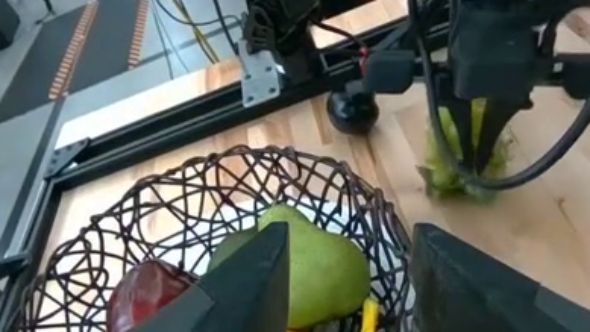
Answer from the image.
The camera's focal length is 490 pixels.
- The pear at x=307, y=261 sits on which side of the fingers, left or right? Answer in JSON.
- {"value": "left"}
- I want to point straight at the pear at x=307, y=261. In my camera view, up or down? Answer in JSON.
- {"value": "down"}
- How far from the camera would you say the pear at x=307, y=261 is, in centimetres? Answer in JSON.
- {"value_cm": 32.8}
